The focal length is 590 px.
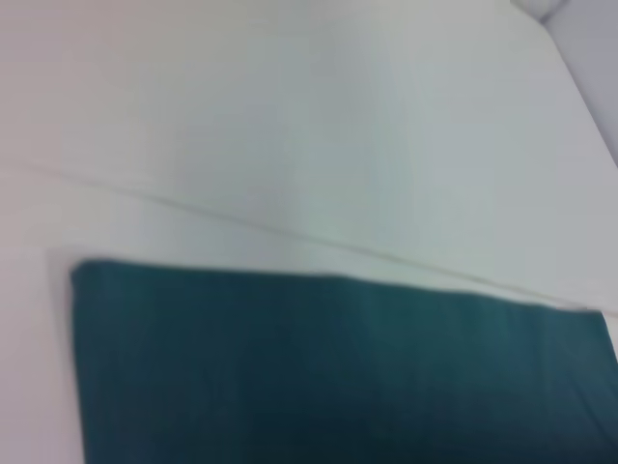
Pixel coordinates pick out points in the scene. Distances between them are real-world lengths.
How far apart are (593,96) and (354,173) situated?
659 mm

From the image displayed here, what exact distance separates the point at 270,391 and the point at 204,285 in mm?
69

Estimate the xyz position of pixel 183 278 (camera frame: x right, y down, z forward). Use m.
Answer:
(-0.065, 0.024, 0.326)

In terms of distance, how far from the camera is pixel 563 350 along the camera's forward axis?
1.739 feet

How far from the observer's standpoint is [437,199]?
0.535 m

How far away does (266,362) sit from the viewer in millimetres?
329

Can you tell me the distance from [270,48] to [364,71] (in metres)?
0.116

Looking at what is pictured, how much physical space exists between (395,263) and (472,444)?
0.136m

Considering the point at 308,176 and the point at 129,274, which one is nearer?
the point at 129,274

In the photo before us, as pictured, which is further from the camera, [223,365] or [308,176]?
[308,176]

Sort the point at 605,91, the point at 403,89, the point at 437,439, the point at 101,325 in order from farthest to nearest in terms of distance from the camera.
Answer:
1. the point at 605,91
2. the point at 403,89
3. the point at 437,439
4. the point at 101,325

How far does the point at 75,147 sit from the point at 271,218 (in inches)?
5.07

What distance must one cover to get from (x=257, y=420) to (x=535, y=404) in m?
0.261

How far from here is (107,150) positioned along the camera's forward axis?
0.342 m

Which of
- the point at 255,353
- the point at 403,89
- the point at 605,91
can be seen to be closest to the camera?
the point at 255,353

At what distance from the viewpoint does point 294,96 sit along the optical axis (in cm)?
48.2

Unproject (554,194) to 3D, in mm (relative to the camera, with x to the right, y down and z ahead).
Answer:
(297, -48, 699)

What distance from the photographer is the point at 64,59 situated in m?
0.356

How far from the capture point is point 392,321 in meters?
0.413

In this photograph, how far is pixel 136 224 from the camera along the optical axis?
0.328 metres

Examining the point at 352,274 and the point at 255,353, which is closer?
the point at 255,353

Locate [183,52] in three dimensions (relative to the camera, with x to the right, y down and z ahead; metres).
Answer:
(-0.085, -0.132, 0.425)

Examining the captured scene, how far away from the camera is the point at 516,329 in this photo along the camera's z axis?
0.502m
